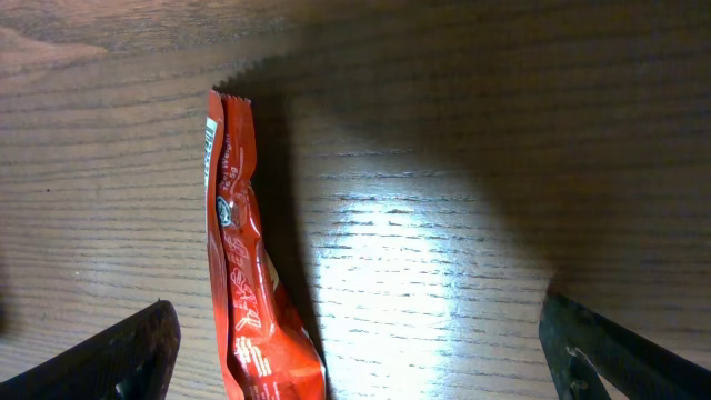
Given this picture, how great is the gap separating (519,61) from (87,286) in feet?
0.56

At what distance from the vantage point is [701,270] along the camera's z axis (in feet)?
0.28

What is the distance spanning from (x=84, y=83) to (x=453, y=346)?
0.459 ft

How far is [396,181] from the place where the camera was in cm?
9.6

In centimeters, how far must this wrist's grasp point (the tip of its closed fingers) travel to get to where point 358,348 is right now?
2.8

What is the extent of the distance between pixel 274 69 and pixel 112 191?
76mm

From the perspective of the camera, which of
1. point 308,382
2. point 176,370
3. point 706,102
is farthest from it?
point 176,370

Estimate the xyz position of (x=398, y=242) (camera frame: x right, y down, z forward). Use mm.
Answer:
(13, 13, 102)

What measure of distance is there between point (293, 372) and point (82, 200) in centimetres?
9.7

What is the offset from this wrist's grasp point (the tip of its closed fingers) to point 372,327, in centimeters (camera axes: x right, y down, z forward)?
(0.7, 0.6, 2.0)

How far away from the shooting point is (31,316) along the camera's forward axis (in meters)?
0.16

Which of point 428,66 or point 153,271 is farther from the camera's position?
point 153,271

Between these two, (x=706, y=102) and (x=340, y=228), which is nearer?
(x=706, y=102)

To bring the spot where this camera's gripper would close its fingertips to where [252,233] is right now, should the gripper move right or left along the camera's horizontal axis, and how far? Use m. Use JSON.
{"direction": "left", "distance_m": 0.024}

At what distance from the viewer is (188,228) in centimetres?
12.0

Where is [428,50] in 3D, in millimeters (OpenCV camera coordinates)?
(18, -34, 84)

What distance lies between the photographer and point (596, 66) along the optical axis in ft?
0.25

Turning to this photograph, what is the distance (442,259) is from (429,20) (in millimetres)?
61

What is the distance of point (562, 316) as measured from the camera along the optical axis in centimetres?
8.4

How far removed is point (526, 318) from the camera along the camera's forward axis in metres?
0.10

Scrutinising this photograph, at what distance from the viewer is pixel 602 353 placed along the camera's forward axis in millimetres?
70

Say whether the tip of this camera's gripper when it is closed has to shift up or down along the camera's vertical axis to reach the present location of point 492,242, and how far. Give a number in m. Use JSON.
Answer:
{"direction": "up", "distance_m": 0.023}

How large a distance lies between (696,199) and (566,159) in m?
0.03

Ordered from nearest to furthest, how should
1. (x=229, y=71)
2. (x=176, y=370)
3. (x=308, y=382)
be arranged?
(x=229, y=71) → (x=308, y=382) → (x=176, y=370)

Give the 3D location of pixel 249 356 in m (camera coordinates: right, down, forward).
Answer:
(-0.031, 0.047, 0.107)

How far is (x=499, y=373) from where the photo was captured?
4.25 inches

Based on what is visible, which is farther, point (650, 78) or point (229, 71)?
point (229, 71)
